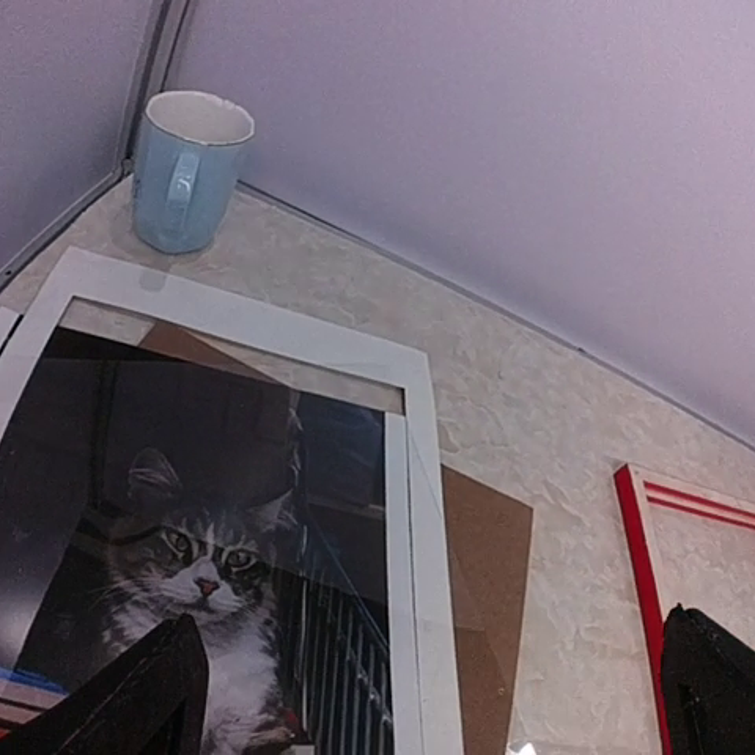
The distance separating the plain brown backing board seen at 489,527 from the fingertips is 28.9 centimetres.
Measured from the fingertips, the light blue cup seen at 189,161 is 33.0 centimetres away.
